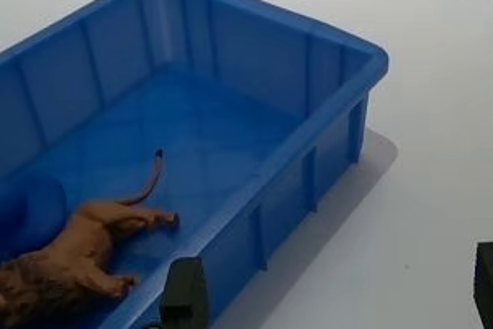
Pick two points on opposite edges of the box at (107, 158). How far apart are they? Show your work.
Actual span ≈ 18.1 cm
Endpoints: (1, 53), (241, 290)
Span in the image = sqrt((241 - 1)^2 + (290 - 53)^2) = 337 px
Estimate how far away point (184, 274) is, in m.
0.163
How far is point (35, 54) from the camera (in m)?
0.359
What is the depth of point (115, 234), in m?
0.332
